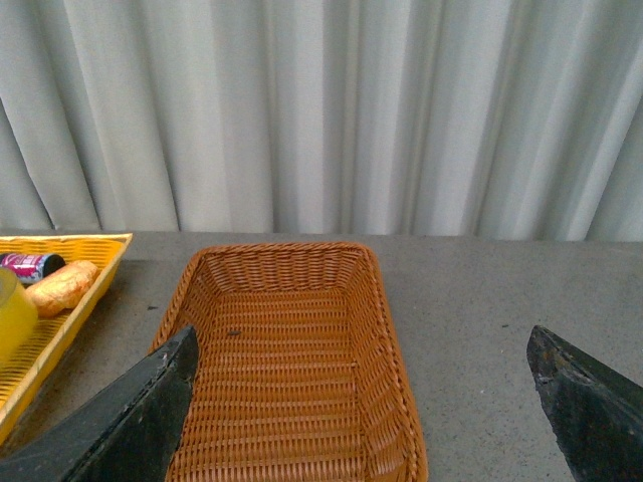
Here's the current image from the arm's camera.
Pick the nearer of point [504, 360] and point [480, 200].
Point [504, 360]
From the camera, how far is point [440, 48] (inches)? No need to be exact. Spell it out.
Twenty-three inches
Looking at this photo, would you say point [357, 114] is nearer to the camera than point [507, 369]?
No
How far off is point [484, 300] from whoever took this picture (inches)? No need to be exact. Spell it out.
Twenty-one inches
